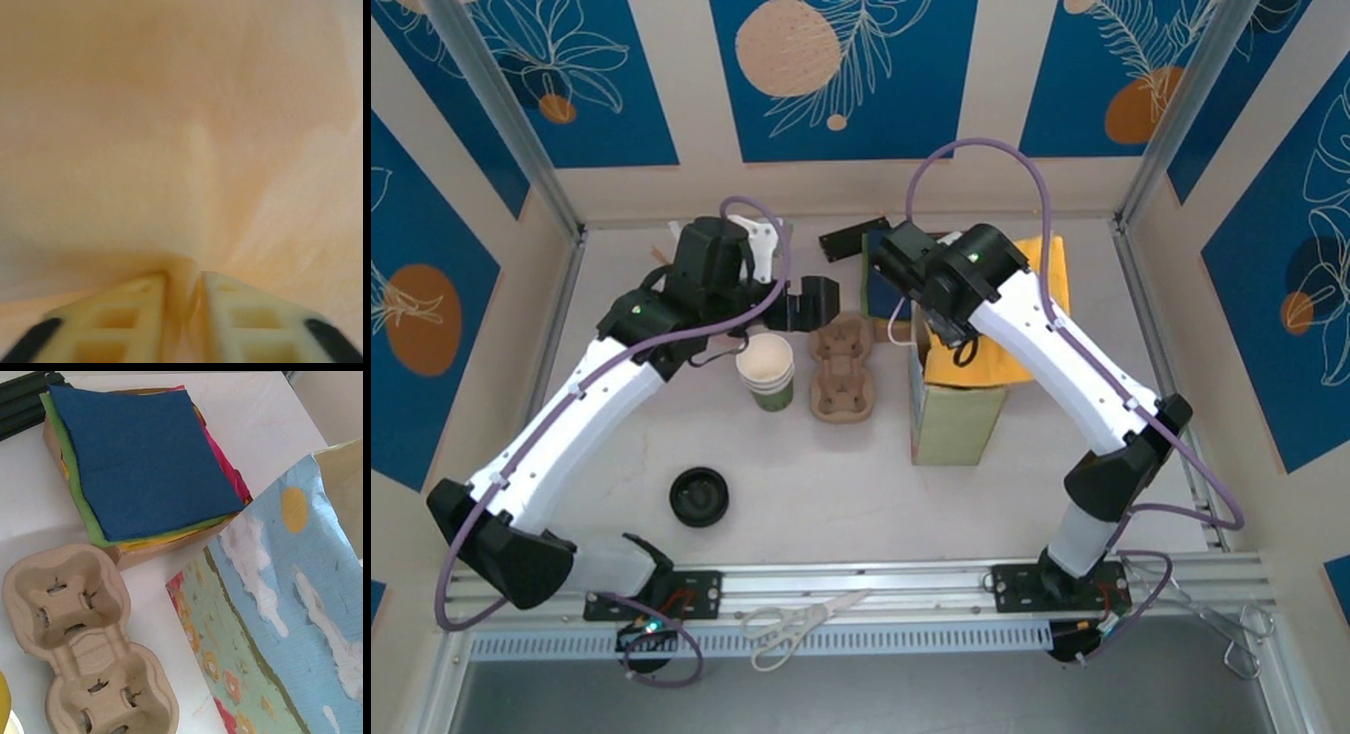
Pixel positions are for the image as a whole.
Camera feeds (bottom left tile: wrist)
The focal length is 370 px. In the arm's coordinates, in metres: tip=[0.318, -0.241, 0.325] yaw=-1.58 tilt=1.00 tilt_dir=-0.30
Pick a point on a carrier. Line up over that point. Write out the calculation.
Carrier: pixel (86, 653)
Spot straight below the gripper: (68, 726)
Gap right in the picture ≈ 0.006 m
Gap up in the picture ≈ 0.059 m
Picture right, in the arm's axes = (cos(yaw), sin(yaw)) = (cos(-1.58), sin(-1.58)) = (-0.009, -1.000)
Picture up, in the arm's axes = (-sin(yaw), cos(yaw)) = (1.000, -0.009)
Move = gap right × picture right + gap up × picture up = 0.006 × (-0.009, -1.000) + 0.059 × (1.000, -0.009) = (0.059, -0.007) m
Target = tip + move = (0.318, -0.241) + (0.059, -0.007) = (0.377, -0.248) m
Distance to move = √(0.059² + (-0.007)²) = 0.059 m
Already lined up (within 0.02 m)? 0.059 ≥ 0.02, so no
